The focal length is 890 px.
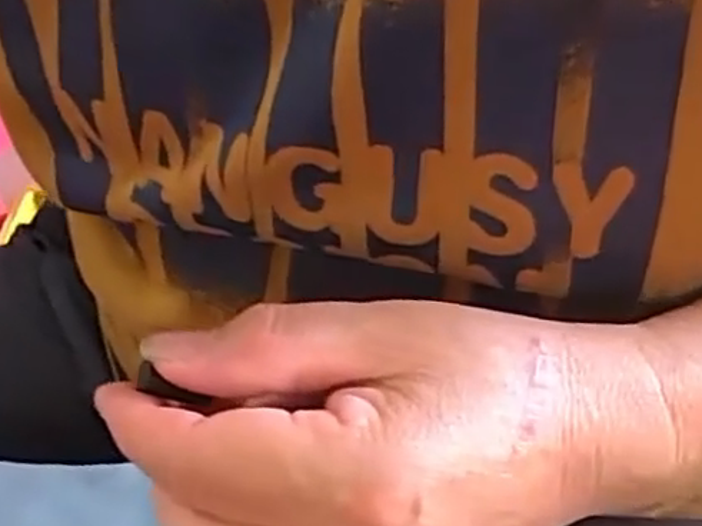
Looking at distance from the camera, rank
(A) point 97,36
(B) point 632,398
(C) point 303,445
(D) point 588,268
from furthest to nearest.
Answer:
(A) point 97,36, (D) point 588,268, (B) point 632,398, (C) point 303,445

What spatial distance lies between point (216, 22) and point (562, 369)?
0.12 meters

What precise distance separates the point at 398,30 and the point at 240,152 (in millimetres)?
59

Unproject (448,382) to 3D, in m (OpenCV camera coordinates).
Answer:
(0.022, 0.027, 0.197)

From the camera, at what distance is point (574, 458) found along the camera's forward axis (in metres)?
0.20

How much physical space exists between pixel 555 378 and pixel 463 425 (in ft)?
0.09

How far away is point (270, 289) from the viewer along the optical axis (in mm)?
281

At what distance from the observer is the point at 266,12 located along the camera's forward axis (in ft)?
0.76

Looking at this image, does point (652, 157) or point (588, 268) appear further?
point (588, 268)

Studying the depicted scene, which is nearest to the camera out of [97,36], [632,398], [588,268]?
[632,398]

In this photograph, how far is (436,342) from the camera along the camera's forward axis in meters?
0.21

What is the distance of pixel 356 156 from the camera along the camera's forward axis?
23.5 cm

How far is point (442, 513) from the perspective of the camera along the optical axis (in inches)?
7.43

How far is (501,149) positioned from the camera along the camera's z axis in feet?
0.73

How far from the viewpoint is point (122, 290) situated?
1.108 feet

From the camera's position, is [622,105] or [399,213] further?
[399,213]

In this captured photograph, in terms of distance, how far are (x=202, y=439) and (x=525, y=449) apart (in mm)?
71

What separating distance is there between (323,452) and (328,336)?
3.1 centimetres

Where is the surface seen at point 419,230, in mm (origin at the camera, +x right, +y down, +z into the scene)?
(19, -9, 239)

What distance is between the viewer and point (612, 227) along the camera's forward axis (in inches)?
8.73

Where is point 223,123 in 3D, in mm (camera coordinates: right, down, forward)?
(-34, -38, 252)

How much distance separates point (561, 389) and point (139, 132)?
5.74 inches

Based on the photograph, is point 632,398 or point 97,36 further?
point 97,36
